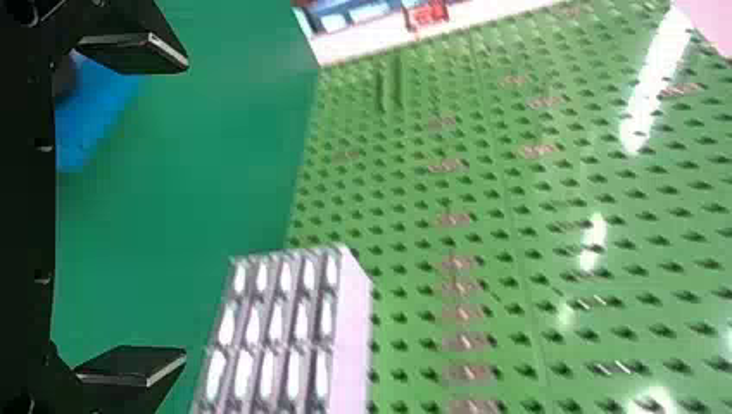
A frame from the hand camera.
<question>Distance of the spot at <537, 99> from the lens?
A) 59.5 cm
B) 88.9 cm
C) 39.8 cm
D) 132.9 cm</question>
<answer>B)</answer>
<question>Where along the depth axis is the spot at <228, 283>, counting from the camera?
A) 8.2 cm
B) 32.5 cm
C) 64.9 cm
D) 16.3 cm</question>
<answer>C)</answer>
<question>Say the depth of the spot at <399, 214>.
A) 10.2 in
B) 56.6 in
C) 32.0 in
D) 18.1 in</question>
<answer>C)</answer>
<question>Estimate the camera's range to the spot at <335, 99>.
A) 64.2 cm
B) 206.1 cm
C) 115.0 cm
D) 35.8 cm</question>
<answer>C)</answer>
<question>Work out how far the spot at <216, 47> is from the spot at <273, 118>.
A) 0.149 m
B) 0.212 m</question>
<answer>B)</answer>
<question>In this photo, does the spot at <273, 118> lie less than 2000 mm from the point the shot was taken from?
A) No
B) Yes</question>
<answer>B)</answer>
